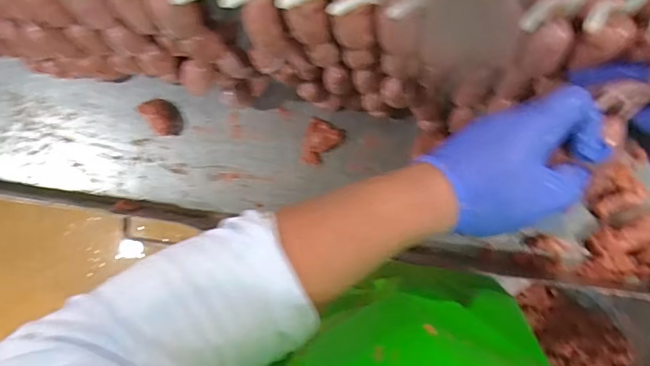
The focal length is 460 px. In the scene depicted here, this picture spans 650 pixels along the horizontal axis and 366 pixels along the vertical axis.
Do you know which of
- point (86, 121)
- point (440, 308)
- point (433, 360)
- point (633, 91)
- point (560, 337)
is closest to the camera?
point (433, 360)

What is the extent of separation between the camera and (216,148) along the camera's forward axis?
65.7 centimetres

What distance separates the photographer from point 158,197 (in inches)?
25.56

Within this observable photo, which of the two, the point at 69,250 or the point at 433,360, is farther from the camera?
the point at 69,250

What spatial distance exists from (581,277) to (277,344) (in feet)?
1.567

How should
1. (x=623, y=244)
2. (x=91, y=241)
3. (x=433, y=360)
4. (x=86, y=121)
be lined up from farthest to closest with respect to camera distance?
1. (x=91, y=241)
2. (x=86, y=121)
3. (x=623, y=244)
4. (x=433, y=360)

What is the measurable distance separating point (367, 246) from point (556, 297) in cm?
83.4

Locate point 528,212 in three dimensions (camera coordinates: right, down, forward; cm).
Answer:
(13.0, 1.9, 29.1)

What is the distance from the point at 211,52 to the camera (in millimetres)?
472

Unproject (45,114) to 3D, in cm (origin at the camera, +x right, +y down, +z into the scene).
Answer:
(-41.9, -10.3, 68.4)

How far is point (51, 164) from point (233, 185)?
0.926 feet

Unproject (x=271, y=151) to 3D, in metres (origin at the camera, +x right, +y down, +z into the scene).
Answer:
(-0.076, -0.045, 0.650)

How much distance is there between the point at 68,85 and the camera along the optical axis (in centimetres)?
67.0

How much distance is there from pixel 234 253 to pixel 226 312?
0.033 m

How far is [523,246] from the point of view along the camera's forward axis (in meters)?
0.598

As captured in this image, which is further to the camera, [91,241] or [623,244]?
[91,241]

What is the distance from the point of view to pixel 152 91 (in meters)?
0.660

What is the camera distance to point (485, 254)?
0.609 metres

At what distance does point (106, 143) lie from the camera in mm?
667

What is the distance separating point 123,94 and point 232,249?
491 millimetres

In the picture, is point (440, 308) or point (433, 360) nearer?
point (433, 360)

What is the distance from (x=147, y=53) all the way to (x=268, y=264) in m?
0.320

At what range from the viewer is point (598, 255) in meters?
0.583
